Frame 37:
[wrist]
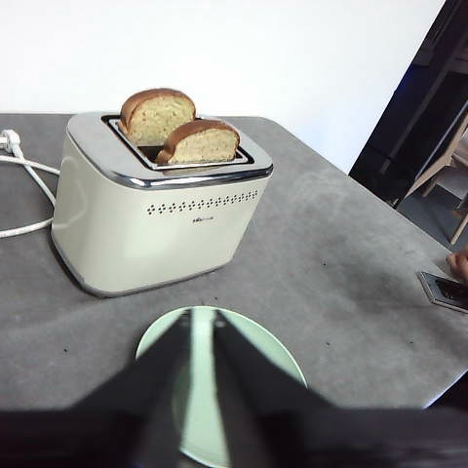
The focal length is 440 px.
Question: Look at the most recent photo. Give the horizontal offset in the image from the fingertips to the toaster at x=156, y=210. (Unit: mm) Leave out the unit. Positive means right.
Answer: -49

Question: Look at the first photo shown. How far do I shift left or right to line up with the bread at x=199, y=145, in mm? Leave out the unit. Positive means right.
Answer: -4

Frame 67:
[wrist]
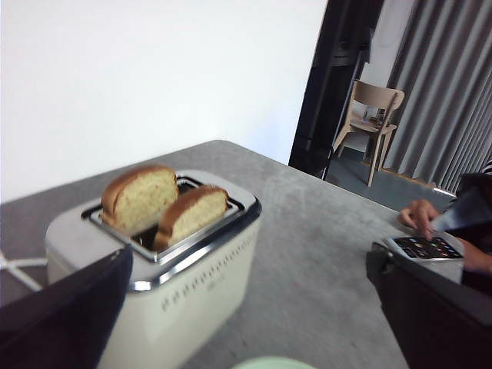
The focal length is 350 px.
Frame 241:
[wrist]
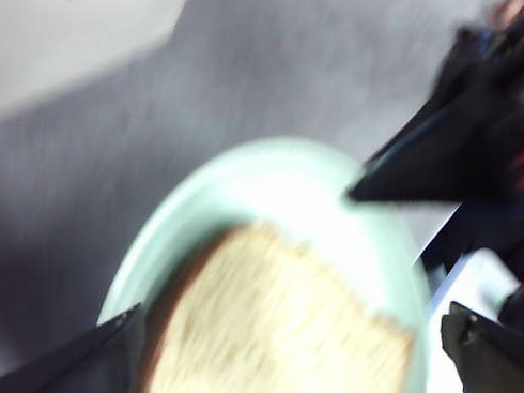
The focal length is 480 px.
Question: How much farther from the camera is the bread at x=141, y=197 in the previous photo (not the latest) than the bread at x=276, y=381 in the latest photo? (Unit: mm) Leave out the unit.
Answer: 251

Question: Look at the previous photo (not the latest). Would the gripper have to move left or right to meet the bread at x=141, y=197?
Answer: left

